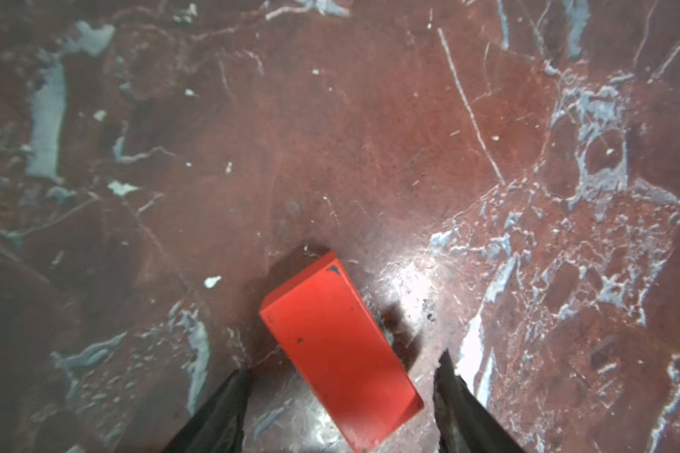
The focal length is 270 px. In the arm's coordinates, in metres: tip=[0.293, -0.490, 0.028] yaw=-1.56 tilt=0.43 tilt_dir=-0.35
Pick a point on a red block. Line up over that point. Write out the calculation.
Red block: pixel (335, 349)
Spot straight below the gripper: (340, 378)
Gap right in the image ≈ -0.002 m
Gap up in the image ≈ 0.013 m
Image right, in the arm's axes = (cos(yaw), sin(yaw)) = (cos(-1.56), sin(-1.56)) = (0.011, -1.000)
Image up, in the arm's axes = (-sin(yaw), cos(yaw)) = (1.000, 0.011)
Move = gap right · image right + gap up · image up = -0.002 · (0.011, -1.000) + 0.013 · (1.000, 0.011) = (0.013, 0.002) m
New position = tip + move = (0.293, -0.490) + (0.013, 0.002) = (0.306, -0.488) m
Distance to move = √(0.013² + 0.002²) = 0.013 m
Lined up before the move (within 0.02 m)? 0.013 < 0.02, so yes
